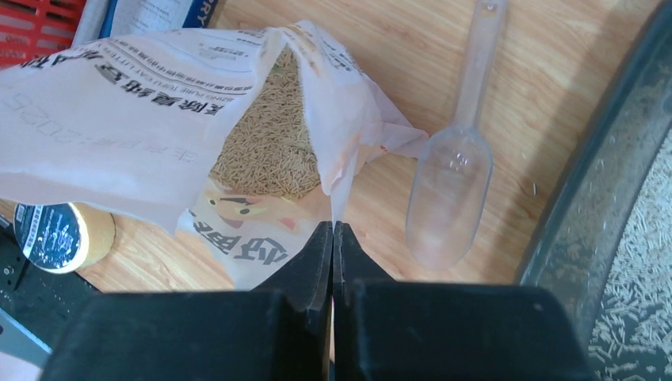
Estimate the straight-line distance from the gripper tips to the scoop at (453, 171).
approximately 21.0 cm

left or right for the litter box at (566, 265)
right

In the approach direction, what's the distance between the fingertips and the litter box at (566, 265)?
approximately 2.4 cm

